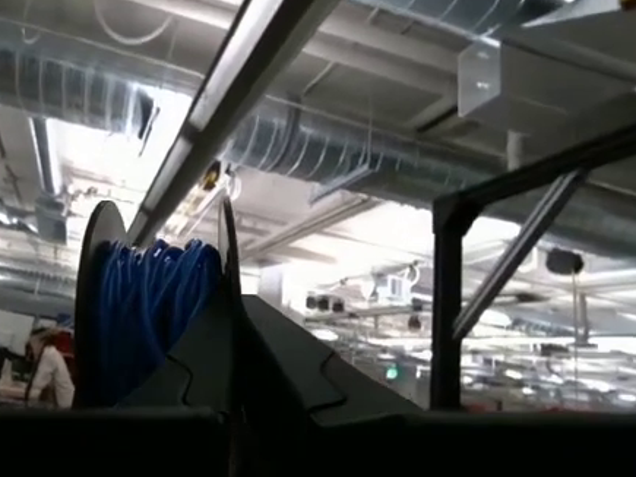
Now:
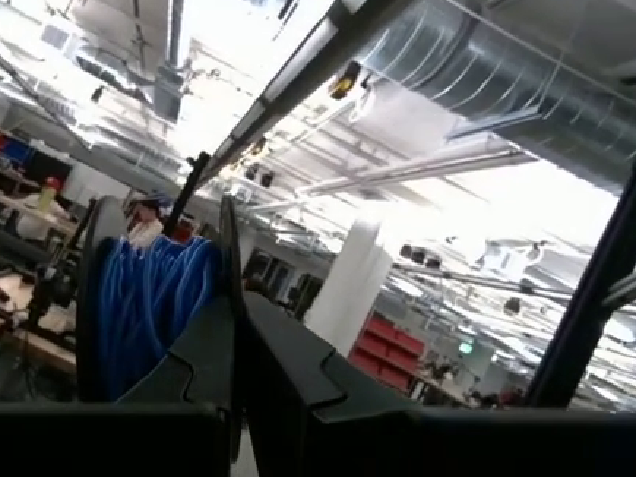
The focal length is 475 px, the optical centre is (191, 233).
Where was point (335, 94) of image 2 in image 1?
[206, 186]
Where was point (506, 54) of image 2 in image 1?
[330, 129]
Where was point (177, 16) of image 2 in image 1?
[44, 151]
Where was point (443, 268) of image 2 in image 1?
[348, 308]
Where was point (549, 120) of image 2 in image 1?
[380, 172]
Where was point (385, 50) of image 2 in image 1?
[236, 146]
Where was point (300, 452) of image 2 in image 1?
on the gripper
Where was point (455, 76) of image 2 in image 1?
[298, 154]
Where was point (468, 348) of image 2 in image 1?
[394, 373]
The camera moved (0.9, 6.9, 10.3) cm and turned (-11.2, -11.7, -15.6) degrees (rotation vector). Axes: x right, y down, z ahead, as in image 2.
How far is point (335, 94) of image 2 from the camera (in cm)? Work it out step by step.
In image 1: (206, 186)
Lens distortion: small
With the camera's turn undone = (206, 186) rotated by (11.2, 11.7, 15.6) degrees = (333, 107)
Shift in y = 107 - 94 = 13 px
Pixels from centre = 107 - 233 = -126 px
Depth = (focal length × move down - pixels from centre × move ahead) / shift = (475 × 6.9 - (-126) × 10.3) / 13 = (3277.5 - (-1297.8)) / 13 = 4575.3 / 13 = 351.9 cm
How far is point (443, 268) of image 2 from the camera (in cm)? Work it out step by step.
In image 1: (348, 308)
Lens distortion: small
With the camera's turn undone = (348, 308) rotated by (11.2, 11.7, 15.6) degrees = (443, 274)
Shift in y = 274 - 268 = 6 px, too small to triangulate
Estimated depth ≈ 511.6 cm
